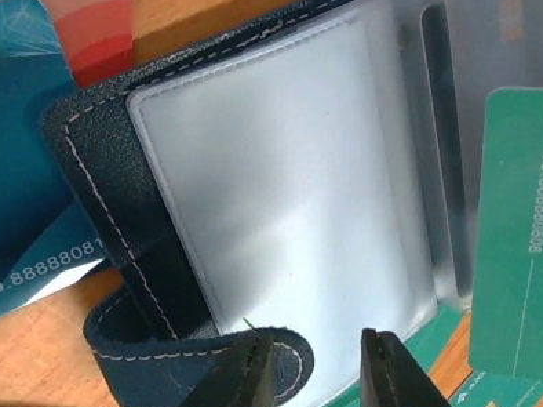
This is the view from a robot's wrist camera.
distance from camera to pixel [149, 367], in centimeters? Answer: Maybe 10.5 cm.
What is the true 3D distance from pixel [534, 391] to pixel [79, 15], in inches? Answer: Somewhere around 8.7 in.
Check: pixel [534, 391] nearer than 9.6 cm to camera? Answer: no
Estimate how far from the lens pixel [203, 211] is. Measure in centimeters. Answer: That's 11.1 cm.
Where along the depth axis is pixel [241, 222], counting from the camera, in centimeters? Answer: It's about 11.6 cm away.
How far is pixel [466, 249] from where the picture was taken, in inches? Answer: Close to 5.8 in.
